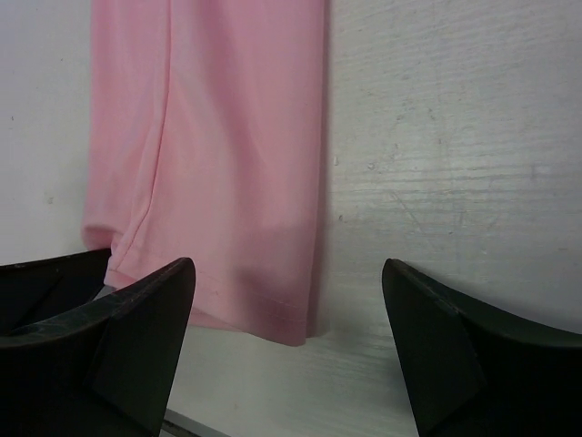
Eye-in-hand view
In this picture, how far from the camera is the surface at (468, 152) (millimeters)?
approx. 132 millimeters
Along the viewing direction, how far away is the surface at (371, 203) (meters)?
approx. 0.153 meters
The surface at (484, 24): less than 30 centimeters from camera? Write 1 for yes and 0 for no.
1
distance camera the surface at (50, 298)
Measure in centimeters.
approx. 22.1 centimeters
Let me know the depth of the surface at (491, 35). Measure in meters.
approx. 0.130 meters
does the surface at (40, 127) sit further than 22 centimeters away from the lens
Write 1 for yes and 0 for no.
1
